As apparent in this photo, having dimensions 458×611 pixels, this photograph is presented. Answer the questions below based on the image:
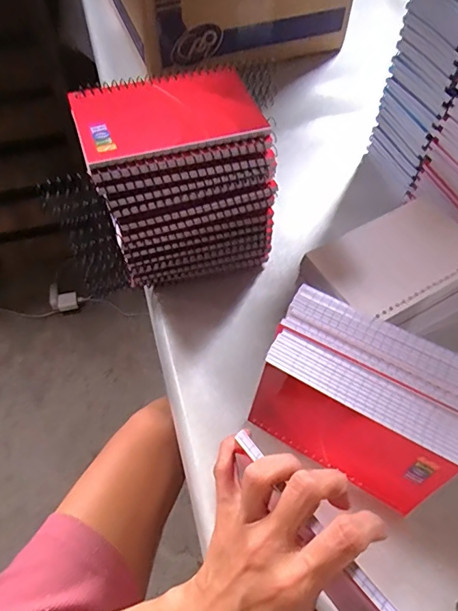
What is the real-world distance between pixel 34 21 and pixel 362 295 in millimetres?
1042

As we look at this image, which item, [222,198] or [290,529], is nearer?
[290,529]

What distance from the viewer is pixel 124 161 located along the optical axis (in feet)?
1.00

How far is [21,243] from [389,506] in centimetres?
127.3

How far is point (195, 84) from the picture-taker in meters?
0.34

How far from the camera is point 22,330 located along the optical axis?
1.28 metres

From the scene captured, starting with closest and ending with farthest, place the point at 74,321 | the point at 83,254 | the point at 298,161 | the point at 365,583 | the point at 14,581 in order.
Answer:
1. the point at 365,583
2. the point at 83,254
3. the point at 14,581
4. the point at 298,161
5. the point at 74,321

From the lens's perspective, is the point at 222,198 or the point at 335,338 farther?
the point at 222,198

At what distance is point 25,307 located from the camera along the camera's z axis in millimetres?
1313

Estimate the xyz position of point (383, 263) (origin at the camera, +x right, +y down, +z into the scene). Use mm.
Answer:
(122, -34, 363)

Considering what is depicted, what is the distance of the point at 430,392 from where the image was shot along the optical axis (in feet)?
0.96

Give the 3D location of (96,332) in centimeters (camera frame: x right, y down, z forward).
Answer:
(-36.2, 7.2, 124.1)

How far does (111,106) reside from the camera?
1.106ft

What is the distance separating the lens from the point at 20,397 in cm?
117.6

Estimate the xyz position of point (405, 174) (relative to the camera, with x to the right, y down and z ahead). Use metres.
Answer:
(0.182, -0.135, 0.473)

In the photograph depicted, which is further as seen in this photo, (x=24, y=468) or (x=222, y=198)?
(x=24, y=468)

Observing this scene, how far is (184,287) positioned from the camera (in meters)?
0.43

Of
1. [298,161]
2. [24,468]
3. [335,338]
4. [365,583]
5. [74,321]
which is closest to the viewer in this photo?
[365,583]

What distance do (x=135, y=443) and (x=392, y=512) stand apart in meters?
0.29

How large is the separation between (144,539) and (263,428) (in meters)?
0.22

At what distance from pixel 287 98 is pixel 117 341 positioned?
835 mm

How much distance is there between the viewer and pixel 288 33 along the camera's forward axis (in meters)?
0.59
